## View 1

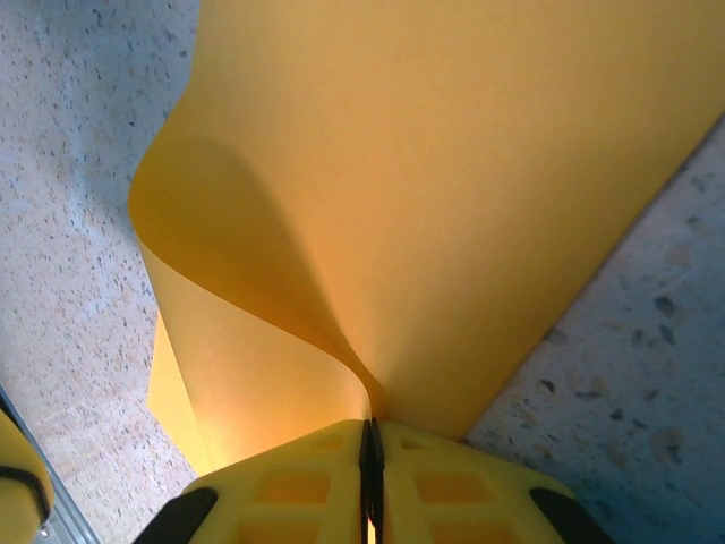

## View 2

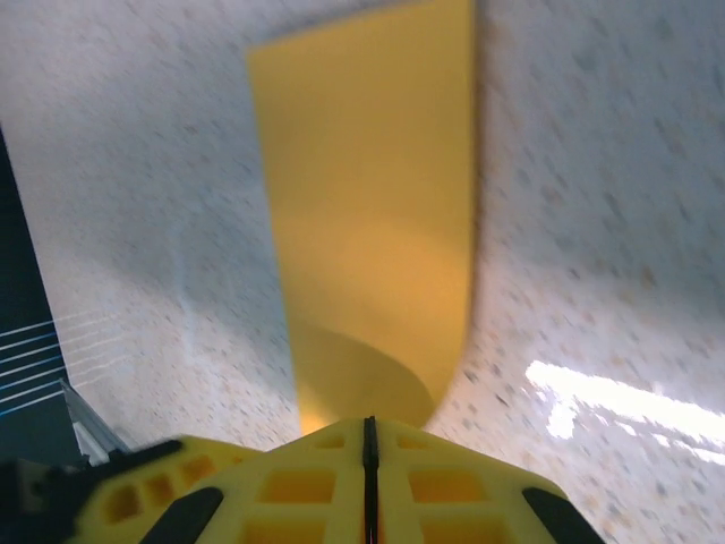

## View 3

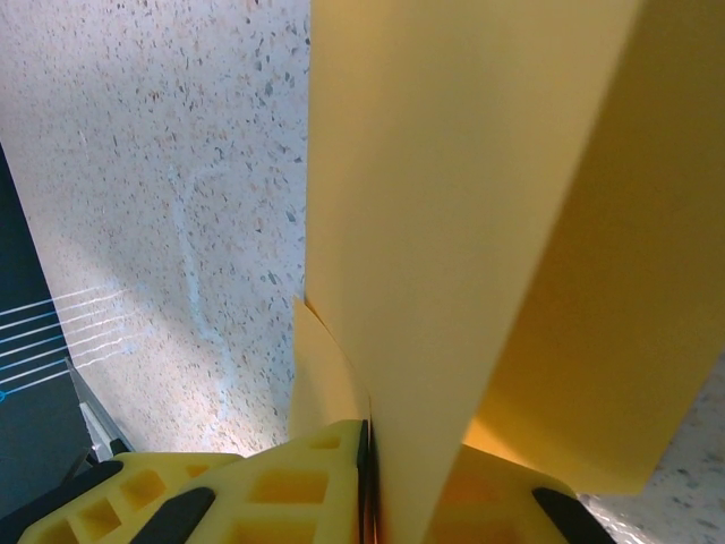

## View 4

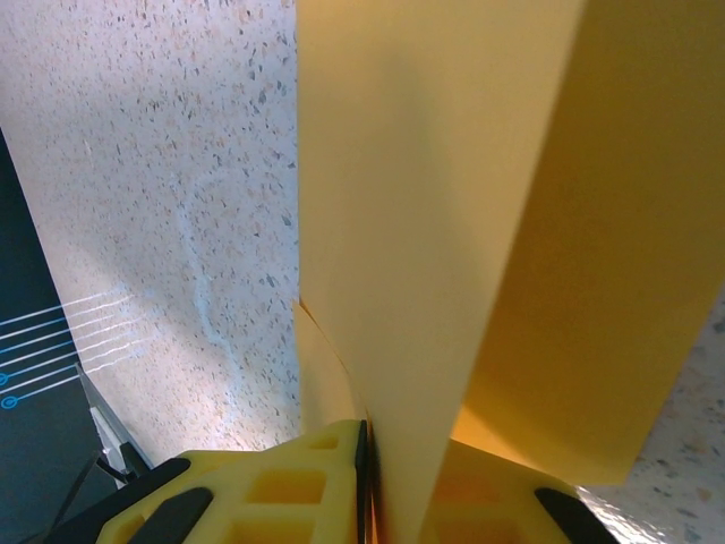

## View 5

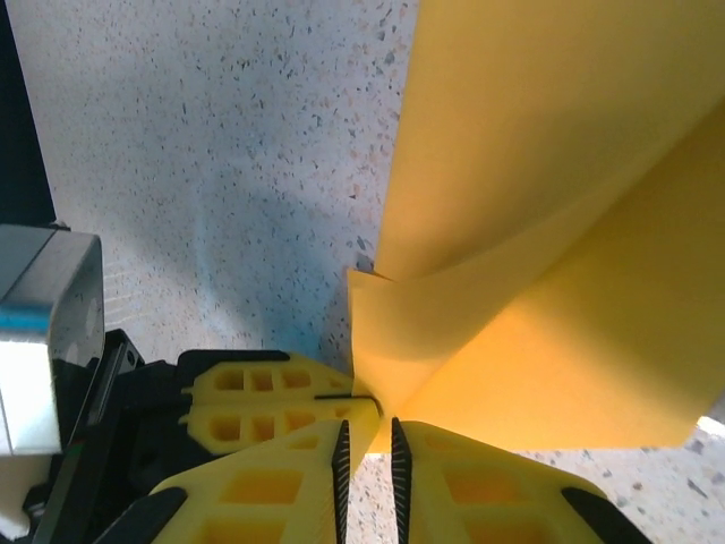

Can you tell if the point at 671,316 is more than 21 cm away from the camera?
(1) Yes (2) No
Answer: 2
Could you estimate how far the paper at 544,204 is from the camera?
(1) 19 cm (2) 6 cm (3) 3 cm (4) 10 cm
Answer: 4
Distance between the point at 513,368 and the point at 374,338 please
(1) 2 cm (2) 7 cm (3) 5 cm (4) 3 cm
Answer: 3
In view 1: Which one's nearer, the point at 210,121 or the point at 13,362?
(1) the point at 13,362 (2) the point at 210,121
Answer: 2
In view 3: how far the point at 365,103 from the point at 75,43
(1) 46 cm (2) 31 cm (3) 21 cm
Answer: 3
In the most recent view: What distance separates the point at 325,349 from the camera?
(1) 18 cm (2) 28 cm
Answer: 1
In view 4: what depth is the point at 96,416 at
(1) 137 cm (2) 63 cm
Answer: 2
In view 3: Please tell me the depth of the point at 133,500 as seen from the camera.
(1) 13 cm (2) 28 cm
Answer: 1
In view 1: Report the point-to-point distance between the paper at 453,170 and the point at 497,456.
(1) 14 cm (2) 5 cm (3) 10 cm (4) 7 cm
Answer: 2
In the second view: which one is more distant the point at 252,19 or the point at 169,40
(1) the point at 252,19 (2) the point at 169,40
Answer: 2
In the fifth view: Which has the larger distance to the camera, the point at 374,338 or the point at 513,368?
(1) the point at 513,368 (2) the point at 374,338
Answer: 2
